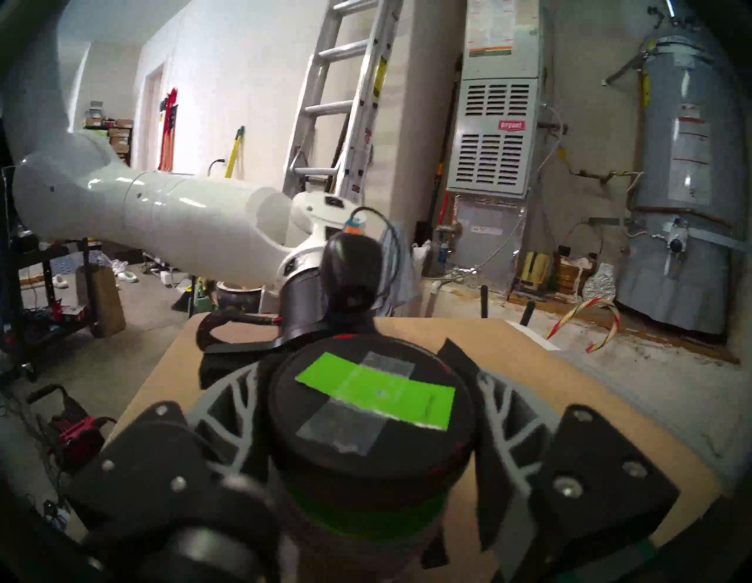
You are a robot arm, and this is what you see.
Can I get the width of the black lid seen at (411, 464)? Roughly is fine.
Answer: 6 centimetres.
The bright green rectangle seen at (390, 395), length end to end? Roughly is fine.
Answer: 5 centimetres.
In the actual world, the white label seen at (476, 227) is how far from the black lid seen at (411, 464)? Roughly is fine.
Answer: 153 centimetres.
